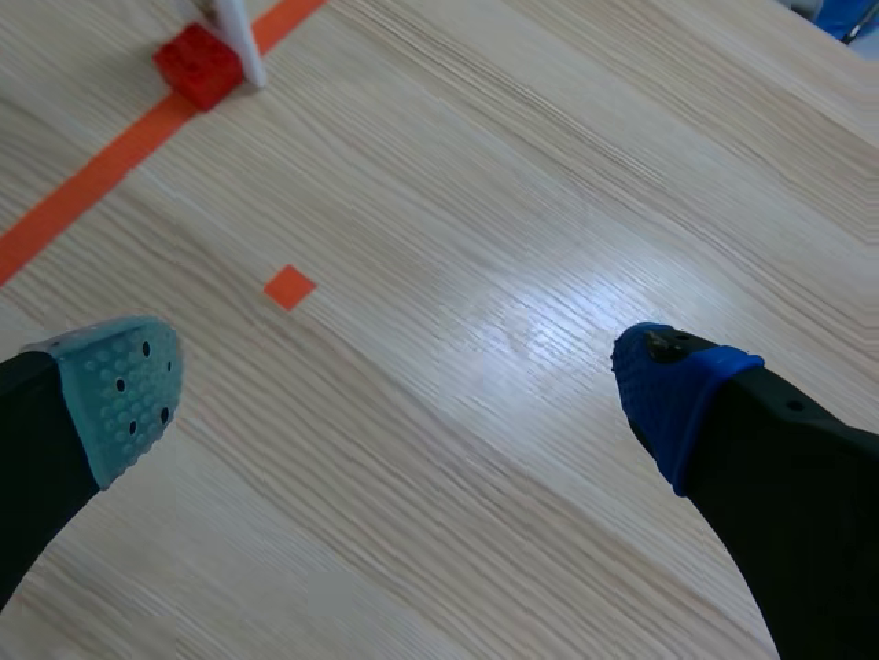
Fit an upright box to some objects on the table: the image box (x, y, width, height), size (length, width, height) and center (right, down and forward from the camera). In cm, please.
- red plastic block: [154, 23, 89, 88], [3.6, 3.5, 2.3], [-13.1, -14.1, 29.4] cm

